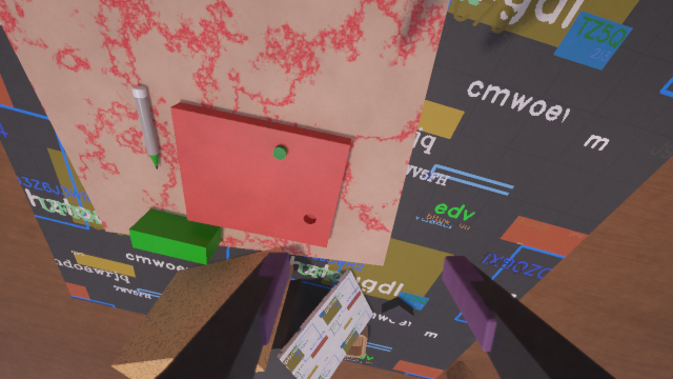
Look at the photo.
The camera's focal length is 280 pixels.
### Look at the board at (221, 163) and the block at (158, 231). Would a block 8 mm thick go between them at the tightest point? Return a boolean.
True

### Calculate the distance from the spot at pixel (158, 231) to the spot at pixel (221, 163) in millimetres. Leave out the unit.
140

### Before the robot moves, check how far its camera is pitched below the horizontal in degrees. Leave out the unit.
56

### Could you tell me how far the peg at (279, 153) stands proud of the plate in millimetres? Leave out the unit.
7

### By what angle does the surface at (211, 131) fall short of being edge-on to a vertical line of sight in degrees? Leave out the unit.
90

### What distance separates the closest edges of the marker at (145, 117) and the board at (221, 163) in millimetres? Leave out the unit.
31

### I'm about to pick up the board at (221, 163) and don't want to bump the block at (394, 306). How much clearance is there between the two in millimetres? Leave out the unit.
161

